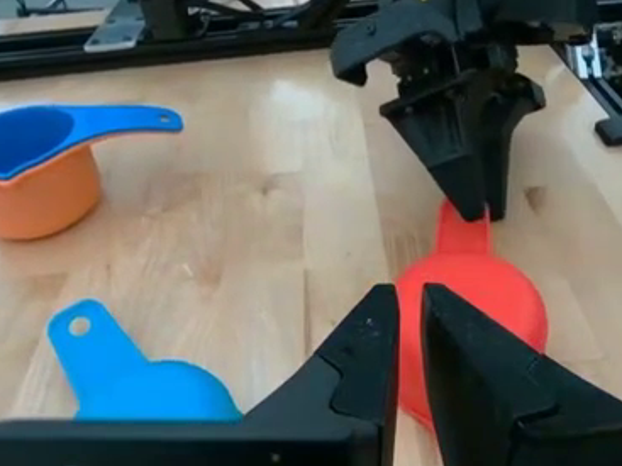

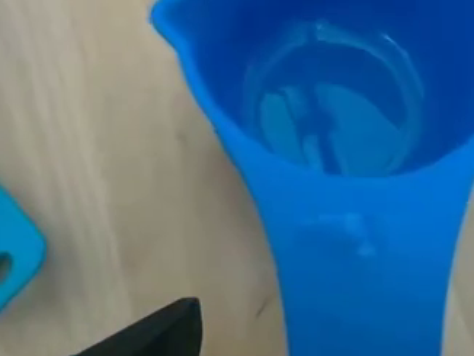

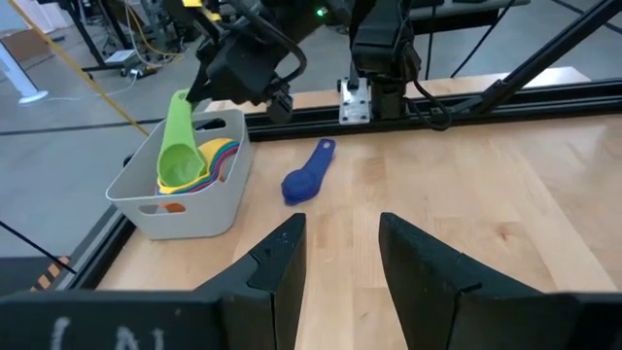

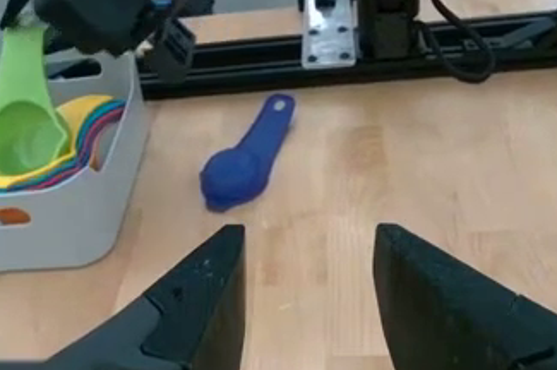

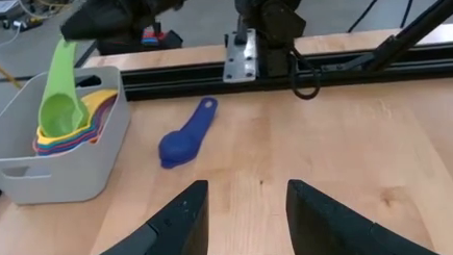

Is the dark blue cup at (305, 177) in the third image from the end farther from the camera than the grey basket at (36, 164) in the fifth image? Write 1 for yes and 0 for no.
1
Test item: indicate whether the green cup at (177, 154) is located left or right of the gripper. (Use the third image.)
Left.
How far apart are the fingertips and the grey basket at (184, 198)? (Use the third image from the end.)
~28.3 centimeters.
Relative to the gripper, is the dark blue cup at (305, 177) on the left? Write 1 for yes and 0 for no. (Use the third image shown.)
1
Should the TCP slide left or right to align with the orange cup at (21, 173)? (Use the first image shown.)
Left.
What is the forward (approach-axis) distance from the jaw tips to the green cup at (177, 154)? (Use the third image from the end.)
~28.2 centimeters.
